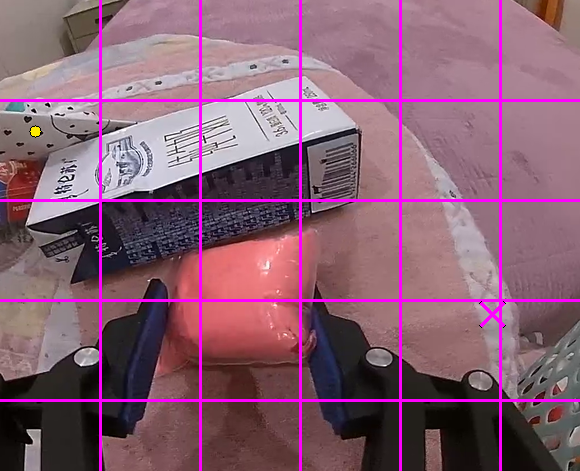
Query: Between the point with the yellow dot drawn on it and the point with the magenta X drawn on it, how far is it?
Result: Approximately 20.9 centimeters
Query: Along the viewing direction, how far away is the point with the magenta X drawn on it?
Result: Approximately 12.8 centimeters
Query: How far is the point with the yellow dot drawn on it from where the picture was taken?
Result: Approximately 11.8 centimeters
